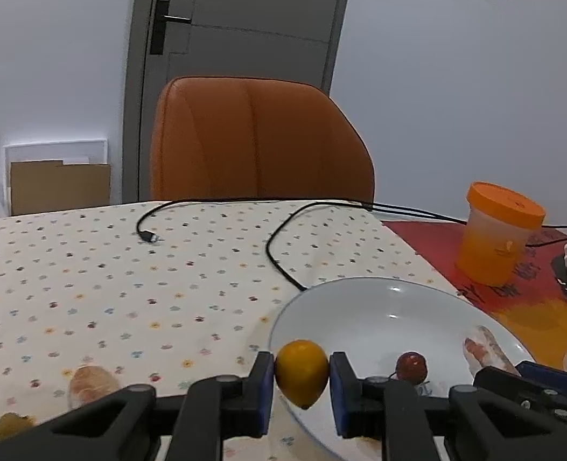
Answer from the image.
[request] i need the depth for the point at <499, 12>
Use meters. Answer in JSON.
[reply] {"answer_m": 0.853}
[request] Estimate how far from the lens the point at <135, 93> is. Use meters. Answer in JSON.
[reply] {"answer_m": 1.484}
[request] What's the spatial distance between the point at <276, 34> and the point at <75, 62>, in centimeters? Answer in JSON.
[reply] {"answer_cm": 84.1}
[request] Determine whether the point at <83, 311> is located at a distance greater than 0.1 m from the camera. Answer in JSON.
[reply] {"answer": true}
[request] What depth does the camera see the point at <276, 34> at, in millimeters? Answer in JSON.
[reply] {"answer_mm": 1575}
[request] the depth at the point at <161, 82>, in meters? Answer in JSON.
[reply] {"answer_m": 1.504}
